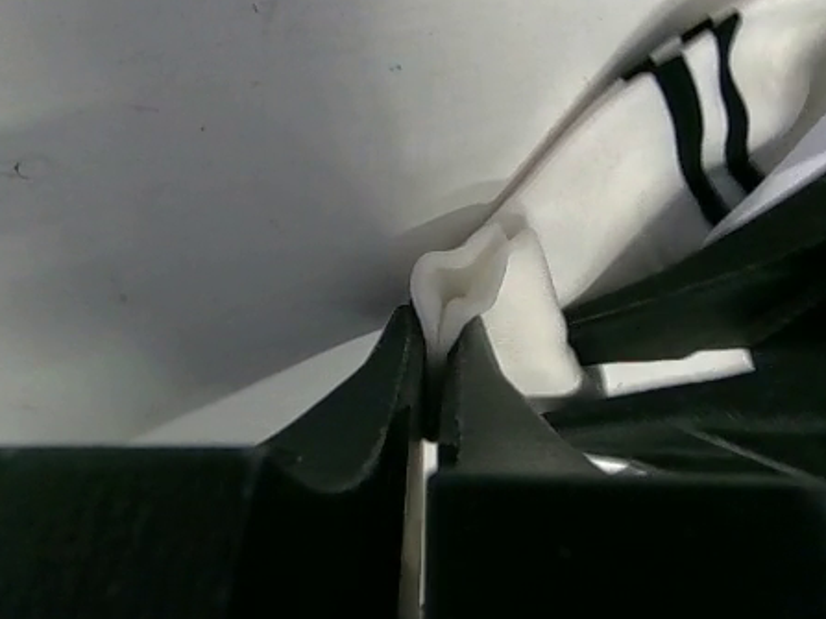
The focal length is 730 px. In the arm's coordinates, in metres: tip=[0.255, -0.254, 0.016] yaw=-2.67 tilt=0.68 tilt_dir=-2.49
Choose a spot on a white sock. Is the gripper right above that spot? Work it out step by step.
White sock: at (625, 180)
Going straight down, the gripper lands at: (418, 297)
Gap right in the picture ~ 0.054 m
Gap up in the picture ~ 0.009 m
Picture right, in the arm's axes = (cos(yaw), sin(yaw)) = (cos(-2.67), sin(-2.67)) = (-0.891, -0.454)
Picture up, in the arm's axes = (-sin(yaw), cos(yaw)) = (0.454, -0.891)
Move = gap right * picture right + gap up * picture up = 0.054 * (-0.891, -0.454) + 0.009 * (0.454, -0.891) = (-0.044, -0.033) m
Goal = tip + move = (0.255, -0.254) + (-0.044, -0.033) = (0.211, -0.287) m
Distance to move = sqrt((-0.044)**2 + (-0.033)**2) = 0.055 m
Lined up (within 0.02 m)? 0.055 >= 0.02, so no
